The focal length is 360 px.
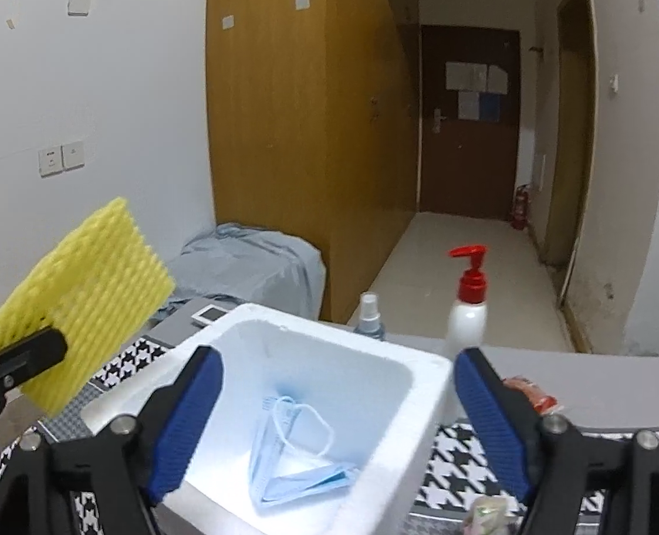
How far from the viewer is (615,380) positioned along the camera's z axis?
1.212 feet

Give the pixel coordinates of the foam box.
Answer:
[396, 519]

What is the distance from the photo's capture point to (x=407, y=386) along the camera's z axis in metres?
0.224

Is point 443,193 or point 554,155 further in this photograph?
point 443,193

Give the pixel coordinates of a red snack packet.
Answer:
[534, 396]

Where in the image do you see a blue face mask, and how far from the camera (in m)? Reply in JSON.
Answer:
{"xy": [286, 486], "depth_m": 0.258}

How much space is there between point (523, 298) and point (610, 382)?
1918 mm

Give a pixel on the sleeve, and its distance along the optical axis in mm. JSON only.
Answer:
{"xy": [85, 290], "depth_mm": 149}

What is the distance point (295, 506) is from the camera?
25.8cm

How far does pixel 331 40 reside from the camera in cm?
122.1

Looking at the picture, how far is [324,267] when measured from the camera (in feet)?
5.123

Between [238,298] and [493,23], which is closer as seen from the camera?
[238,298]

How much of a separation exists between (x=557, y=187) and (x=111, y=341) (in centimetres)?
285.9

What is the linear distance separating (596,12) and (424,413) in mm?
2168

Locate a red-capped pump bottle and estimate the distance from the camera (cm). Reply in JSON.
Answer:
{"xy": [467, 308], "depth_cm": 32.0}

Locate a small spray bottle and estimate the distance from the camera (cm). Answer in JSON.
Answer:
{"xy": [369, 317], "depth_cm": 38.6}

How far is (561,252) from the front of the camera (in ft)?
7.832

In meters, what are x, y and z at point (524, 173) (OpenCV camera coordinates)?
(2.029, -0.969, 3.266)

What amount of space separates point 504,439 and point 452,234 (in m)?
3.314

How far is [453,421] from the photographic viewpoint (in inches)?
14.10

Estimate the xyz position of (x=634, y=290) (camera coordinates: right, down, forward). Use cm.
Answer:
(115.3, 10.1, 99.7)

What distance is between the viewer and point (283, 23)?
1190mm

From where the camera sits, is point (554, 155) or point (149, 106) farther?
point (554, 155)
